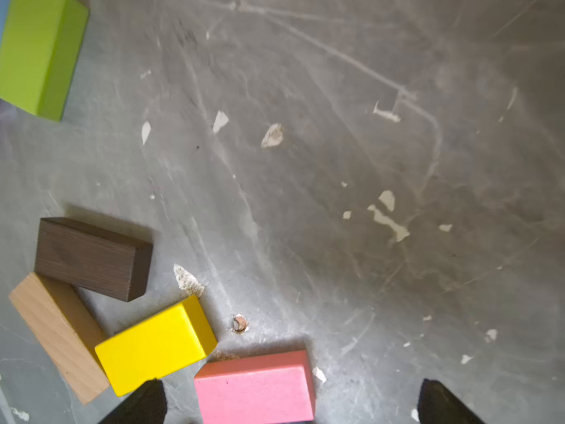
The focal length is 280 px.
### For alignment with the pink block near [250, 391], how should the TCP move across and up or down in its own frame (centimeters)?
Move the gripper 2cm to the left and 5cm down.

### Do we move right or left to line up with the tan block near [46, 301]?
Should be left.

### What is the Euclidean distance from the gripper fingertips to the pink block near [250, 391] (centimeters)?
Roughly 6cm.

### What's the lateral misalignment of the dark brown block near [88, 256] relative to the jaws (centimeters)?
Maybe 11cm to the left.

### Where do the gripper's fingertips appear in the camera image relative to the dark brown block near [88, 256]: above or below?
The gripper's fingertips appear below the dark brown block near [88, 256] in the camera image.

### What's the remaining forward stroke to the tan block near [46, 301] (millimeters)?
65mm in the pointing direction.

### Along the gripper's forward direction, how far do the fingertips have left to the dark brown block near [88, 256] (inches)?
Something like 3in.

